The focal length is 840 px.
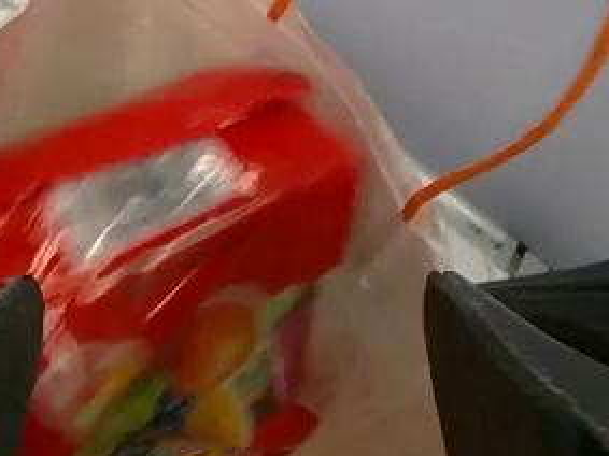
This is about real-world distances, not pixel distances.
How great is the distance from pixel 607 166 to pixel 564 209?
0.165 ft

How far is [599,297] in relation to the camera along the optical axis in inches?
7.31

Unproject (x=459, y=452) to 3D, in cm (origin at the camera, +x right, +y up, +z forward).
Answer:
(2.3, -3.3, 13.0)

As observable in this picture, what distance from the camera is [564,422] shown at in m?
0.085

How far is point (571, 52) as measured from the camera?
1.689 ft

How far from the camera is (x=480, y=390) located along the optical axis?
0.377 feet

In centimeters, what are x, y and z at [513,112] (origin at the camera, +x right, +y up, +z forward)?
(14.0, 7.7, 56.1)

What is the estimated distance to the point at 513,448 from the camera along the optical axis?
102 mm

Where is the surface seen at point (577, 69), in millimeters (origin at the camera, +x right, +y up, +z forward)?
(170, 98, 518)

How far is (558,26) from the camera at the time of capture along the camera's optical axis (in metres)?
0.506

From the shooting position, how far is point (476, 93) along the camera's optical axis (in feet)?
1.847

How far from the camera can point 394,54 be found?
22.55 inches

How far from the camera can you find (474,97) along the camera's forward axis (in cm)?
56.6
